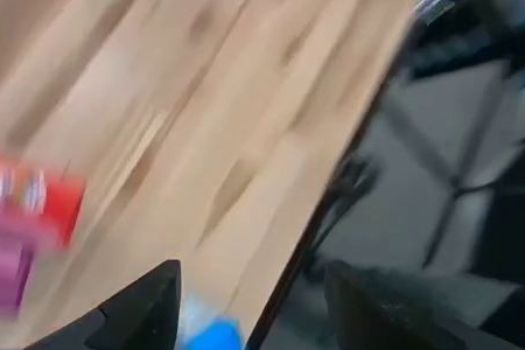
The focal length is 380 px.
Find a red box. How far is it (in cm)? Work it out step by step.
Position in the image: (9, 198)
Edges: (4, 233), (22, 166)
Size in pixels = sqrt((22 - 4)^2 + (233 - 166)^2) = 69 px
Real size: about 4.0 cm
Depth = focal length * real size / size in pixels = 380 * 4.0 / 69 = 22.0 cm
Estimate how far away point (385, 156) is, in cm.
187.9
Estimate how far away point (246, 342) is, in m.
0.46
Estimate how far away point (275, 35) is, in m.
0.45
